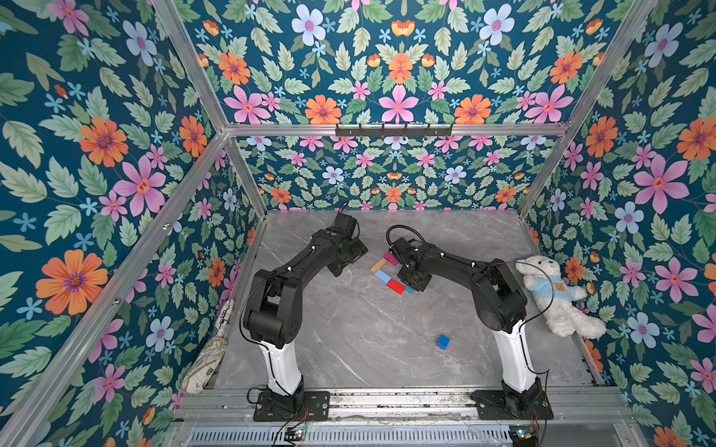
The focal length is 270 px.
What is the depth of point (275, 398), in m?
0.648
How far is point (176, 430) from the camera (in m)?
0.731
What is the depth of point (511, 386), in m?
0.649
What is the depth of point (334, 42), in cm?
75.1
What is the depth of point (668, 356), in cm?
65.0
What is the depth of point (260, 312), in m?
0.513
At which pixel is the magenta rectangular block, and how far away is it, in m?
(388, 256), 1.062 m
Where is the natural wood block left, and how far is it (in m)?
(383, 262), 1.048 m
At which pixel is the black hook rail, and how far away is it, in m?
(405, 131), 0.939 m
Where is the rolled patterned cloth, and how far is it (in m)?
(200, 374), 0.779 m
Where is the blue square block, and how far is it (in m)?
(443, 342), 0.859 m
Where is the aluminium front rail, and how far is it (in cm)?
(595, 405), 76.4 cm
